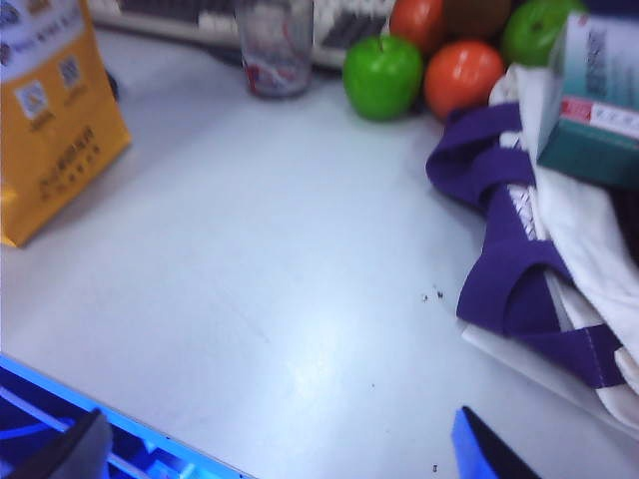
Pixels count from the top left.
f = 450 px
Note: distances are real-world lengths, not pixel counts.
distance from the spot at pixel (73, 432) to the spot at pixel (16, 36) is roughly 28.5 centimetres
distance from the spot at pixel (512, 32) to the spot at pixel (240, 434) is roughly 40.8 centimetres
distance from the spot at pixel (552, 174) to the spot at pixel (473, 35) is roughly 18.7 centimetres
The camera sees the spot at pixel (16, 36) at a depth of 27.5 centimetres.
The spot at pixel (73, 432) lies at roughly 8.5 centimetres from the camera.
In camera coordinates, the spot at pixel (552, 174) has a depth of 31.5 centimetres.
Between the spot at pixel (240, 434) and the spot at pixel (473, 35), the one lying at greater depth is the spot at pixel (473, 35).
